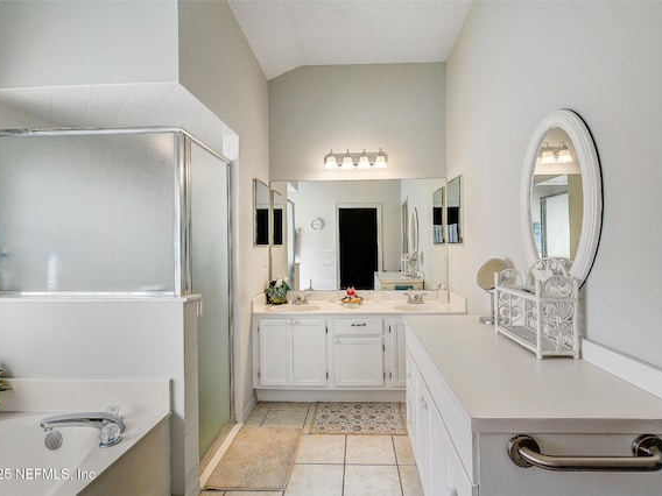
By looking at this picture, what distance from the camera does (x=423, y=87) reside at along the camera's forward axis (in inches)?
133

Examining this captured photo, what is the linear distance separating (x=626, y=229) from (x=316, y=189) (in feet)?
8.82

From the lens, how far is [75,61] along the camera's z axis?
1.82m

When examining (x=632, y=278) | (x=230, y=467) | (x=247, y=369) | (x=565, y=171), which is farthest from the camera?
(x=247, y=369)

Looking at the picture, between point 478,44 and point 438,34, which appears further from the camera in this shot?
point 438,34

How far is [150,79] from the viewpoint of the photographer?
1765mm

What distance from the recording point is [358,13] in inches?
104

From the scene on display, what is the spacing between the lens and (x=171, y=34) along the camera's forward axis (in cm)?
177

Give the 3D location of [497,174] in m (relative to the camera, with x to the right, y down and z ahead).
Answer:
(0.98, -0.44, 2.10)

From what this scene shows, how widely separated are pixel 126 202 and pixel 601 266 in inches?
82.5

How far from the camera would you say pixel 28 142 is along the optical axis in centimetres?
194

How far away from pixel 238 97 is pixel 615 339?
2.56 meters

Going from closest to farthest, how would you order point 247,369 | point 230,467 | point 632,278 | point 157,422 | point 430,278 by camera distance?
point 632,278, point 157,422, point 230,467, point 247,369, point 430,278

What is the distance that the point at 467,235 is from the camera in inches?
107

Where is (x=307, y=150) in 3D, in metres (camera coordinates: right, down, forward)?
(-0.22, -0.93, 3.47)

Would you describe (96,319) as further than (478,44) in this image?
No

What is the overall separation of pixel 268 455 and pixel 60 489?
4.07ft

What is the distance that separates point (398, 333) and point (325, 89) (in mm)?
2339

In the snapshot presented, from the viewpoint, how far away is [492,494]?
0.85 metres

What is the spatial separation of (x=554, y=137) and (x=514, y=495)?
128 cm

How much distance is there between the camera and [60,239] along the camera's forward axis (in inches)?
75.2

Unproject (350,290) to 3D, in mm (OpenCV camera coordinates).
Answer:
(182, 396, 3359)

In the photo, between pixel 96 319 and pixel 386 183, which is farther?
pixel 386 183
